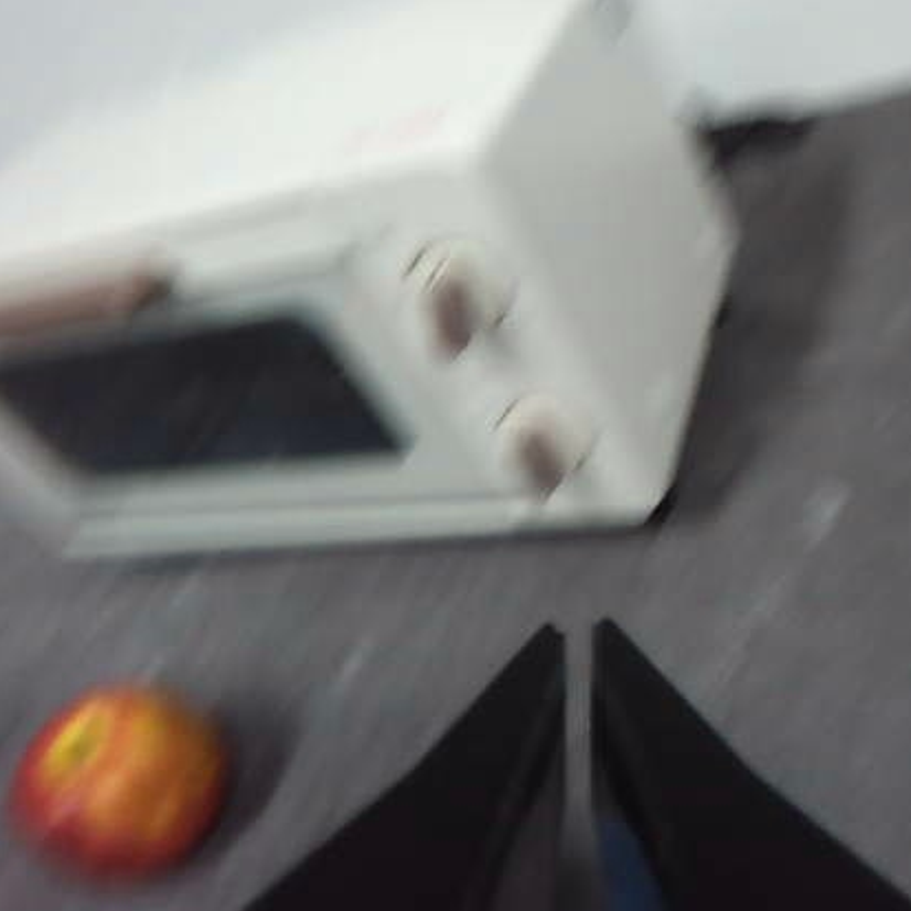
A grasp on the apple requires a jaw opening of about eight centimetres.
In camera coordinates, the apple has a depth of thirty-seven centimetres.
